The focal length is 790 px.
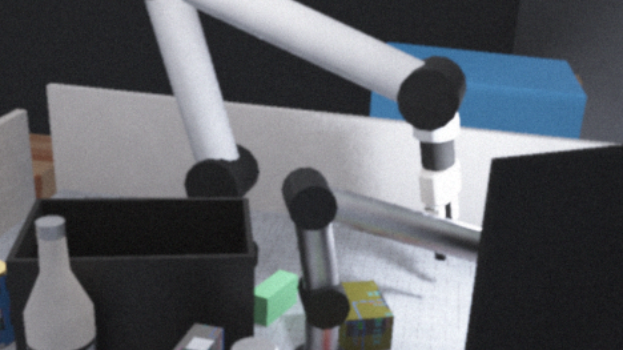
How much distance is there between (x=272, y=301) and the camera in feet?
4.228

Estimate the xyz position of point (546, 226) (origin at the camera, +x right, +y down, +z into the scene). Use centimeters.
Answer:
(26.9, 5.9, 88.3)

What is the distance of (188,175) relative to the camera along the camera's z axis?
139.3 centimetres

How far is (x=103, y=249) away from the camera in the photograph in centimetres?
122.5

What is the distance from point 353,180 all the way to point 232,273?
0.660 meters

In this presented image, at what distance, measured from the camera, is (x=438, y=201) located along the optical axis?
1.280m

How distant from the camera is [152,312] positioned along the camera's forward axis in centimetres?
105.6

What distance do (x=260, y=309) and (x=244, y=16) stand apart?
46.7cm

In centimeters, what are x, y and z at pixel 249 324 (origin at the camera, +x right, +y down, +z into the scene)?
(-8.3, 20.3, 108.0)

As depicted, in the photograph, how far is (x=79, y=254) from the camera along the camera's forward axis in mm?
1223

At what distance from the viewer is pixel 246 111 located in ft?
5.439

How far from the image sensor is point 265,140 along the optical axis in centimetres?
167.3

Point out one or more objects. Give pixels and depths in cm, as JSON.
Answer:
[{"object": "block", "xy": [274, 297], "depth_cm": 129.4}]
